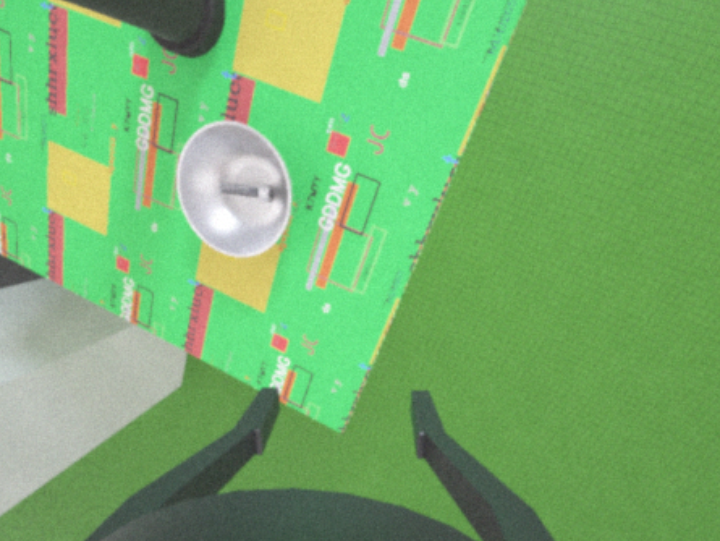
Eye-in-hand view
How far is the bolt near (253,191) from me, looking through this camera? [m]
It's roughly 0.404 metres from the lens.
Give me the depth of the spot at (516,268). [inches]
It's 47.6 inches away.
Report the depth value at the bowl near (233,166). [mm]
Somewhere near 420 millimetres.
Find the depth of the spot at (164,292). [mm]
506 millimetres, roughly.
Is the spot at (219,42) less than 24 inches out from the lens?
Yes.
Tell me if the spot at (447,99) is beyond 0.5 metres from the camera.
No.
